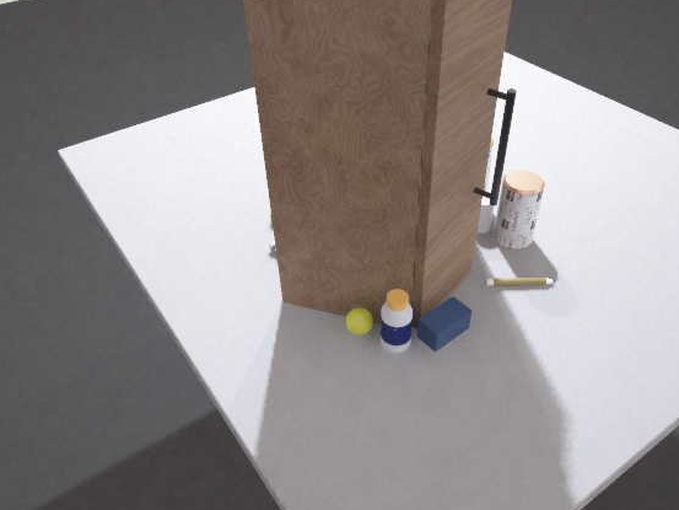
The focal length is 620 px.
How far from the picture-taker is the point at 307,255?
0.876 m

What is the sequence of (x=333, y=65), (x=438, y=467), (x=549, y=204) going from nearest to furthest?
(x=333, y=65) < (x=438, y=467) < (x=549, y=204)

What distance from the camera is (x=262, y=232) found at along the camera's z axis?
42.99 inches

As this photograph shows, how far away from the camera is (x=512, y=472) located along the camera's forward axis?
743 millimetres

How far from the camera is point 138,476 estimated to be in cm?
165.8

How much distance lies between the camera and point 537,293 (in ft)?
3.154

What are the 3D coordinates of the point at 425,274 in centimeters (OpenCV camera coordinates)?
(11.7, 2.7, 83.7)

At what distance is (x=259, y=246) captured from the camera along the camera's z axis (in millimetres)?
1065

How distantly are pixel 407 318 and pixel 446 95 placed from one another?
0.315m

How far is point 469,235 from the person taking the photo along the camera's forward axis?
916 millimetres

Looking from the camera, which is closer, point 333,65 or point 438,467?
point 333,65

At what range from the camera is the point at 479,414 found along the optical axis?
80.3cm

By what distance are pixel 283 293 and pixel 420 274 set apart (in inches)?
9.00

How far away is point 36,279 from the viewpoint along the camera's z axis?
2241 millimetres

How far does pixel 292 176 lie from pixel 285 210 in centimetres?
6.1

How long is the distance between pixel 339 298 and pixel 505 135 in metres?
0.331

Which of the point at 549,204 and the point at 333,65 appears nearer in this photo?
the point at 333,65

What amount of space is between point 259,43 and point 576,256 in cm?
63.7

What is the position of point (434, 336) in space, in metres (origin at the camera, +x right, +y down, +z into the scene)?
(0.132, 0.113, 0.864)

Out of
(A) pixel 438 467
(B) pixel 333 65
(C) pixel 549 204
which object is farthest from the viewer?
(C) pixel 549 204

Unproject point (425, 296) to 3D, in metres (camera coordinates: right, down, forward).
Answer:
(0.122, 0.059, 0.872)

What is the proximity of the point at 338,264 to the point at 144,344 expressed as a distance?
1.319m
